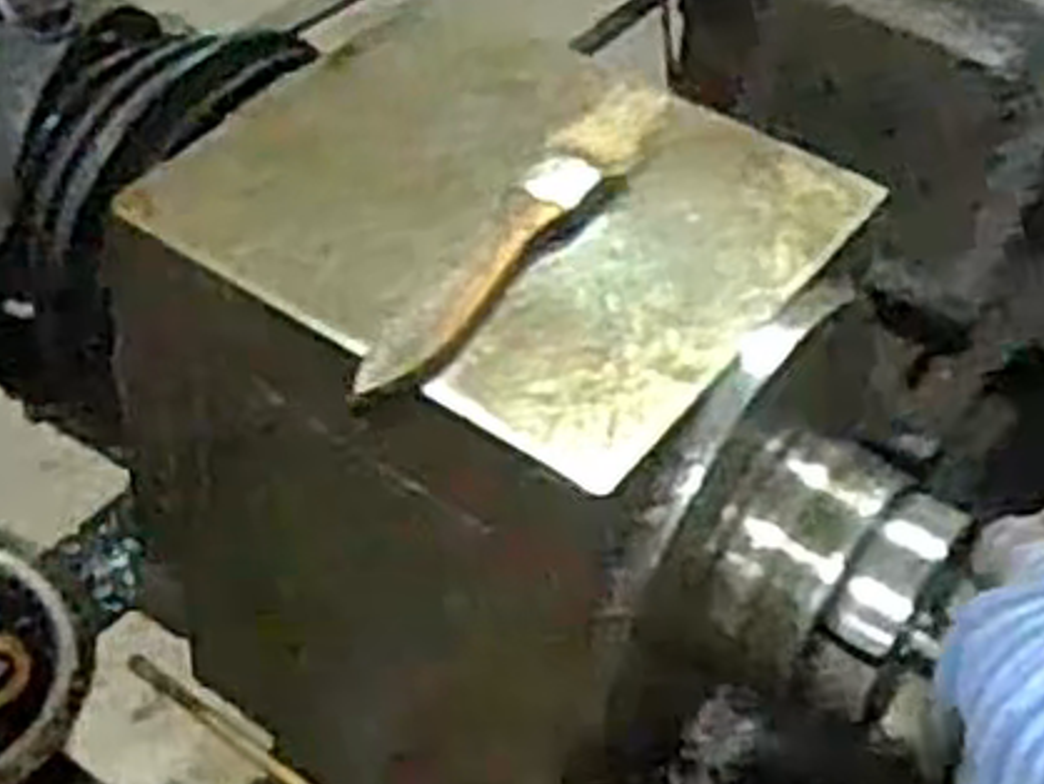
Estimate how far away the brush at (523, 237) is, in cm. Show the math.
Opposite edges: (644, 85), (371, 402)
Physical span across the line of sight ~ 11.5 cm
Span in pixels = sqrt((644 - 371)**2 + (402 - 85)**2) = 418 px
Focal length ~ 1770 px
Distance from the camera = focal length * physical span / span in pixels = 1770 * 11.5 / 418 = 48.7 cm
